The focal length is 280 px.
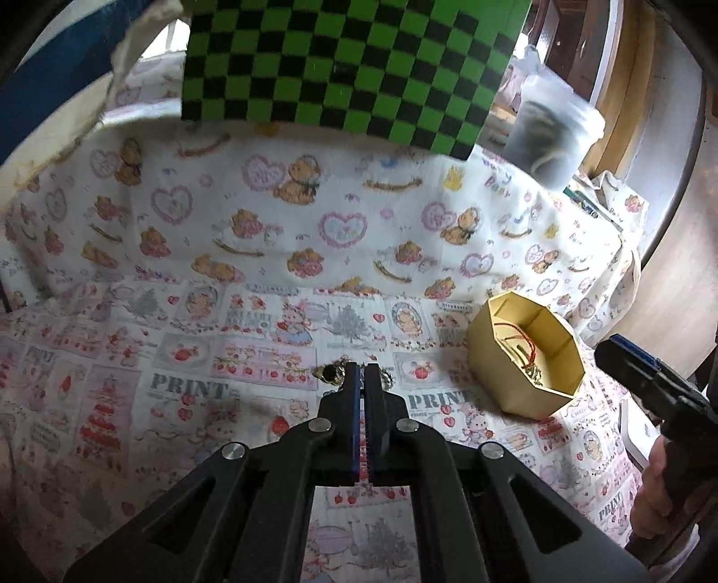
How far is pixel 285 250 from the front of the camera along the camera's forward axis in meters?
0.205

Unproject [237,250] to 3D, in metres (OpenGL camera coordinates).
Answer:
(-0.093, 0.039, -0.197)

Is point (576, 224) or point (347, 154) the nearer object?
point (347, 154)

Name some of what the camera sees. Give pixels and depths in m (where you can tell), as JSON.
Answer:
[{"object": "gold box", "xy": [525, 354], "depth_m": 0.239}, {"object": "cloth", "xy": [251, 250], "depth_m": 0.200}, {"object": "small chain", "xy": [330, 373]}]

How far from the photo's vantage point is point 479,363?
0.207m

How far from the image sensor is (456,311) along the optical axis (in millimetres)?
262

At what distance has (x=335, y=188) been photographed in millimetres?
175

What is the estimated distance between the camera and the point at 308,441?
71mm

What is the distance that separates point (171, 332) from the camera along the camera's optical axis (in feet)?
0.546

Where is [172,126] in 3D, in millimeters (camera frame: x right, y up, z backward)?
(-116, 109, -119)

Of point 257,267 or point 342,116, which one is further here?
point 257,267

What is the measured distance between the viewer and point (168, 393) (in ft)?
0.443

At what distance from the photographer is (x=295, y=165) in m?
0.158

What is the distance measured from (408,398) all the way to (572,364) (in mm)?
180

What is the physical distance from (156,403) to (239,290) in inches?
4.47

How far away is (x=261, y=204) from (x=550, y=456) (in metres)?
0.302

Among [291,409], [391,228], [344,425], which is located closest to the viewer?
[344,425]

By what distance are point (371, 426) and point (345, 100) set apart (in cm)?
14.6
